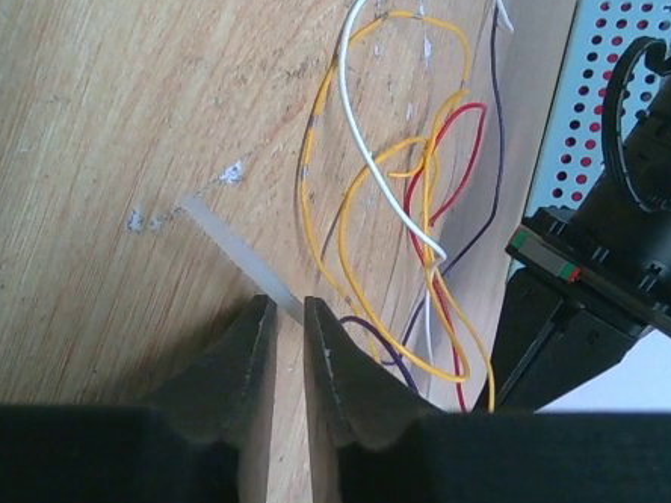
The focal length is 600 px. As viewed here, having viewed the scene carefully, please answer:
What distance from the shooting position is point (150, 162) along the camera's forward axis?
0.109m

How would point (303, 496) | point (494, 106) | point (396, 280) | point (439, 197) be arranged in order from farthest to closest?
point (494, 106), point (439, 197), point (396, 280), point (303, 496)

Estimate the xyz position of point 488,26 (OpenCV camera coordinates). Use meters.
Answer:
(0.075, -0.111, 0.292)

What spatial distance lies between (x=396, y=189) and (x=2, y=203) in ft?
0.531

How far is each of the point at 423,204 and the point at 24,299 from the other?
0.168 metres

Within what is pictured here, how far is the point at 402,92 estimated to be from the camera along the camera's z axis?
0.694ft

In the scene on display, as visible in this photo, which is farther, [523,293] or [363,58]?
[523,293]

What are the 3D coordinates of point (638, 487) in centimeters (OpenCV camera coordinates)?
(1.6, 1.3, 3.3)

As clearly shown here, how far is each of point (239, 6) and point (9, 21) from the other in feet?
0.172

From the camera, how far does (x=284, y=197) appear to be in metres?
0.155

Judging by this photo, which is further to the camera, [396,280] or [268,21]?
[396,280]

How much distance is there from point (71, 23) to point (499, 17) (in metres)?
0.266

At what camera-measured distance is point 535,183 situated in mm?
520

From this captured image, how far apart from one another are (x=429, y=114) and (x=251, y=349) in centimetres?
16.7

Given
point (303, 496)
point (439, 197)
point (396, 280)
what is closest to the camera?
point (303, 496)

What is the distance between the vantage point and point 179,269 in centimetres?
12.4

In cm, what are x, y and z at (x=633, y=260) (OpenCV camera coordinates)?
(12.4, 0.4, 25.2)

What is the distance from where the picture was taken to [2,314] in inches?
3.50

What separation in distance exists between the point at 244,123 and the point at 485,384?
184 millimetres

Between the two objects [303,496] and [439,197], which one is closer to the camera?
[303,496]

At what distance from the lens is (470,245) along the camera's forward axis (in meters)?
0.361

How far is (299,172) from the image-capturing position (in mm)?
160

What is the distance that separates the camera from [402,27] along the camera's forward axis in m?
0.198
